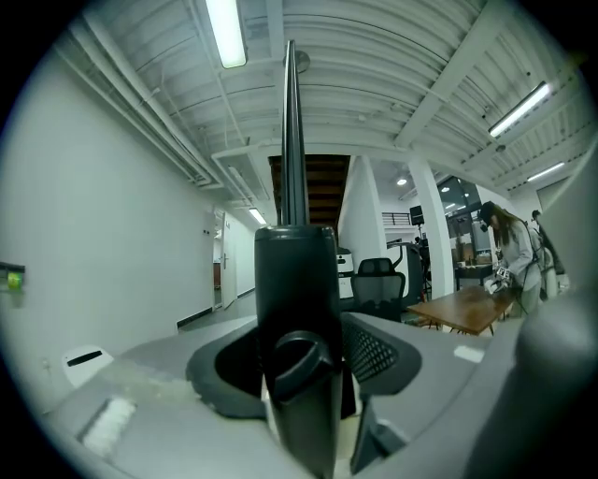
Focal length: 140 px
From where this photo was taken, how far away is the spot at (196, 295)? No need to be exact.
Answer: 6 ft
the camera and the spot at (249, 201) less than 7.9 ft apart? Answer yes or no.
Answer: no
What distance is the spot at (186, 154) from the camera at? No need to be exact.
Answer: 4 ft
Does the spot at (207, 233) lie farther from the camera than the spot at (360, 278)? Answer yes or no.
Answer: yes
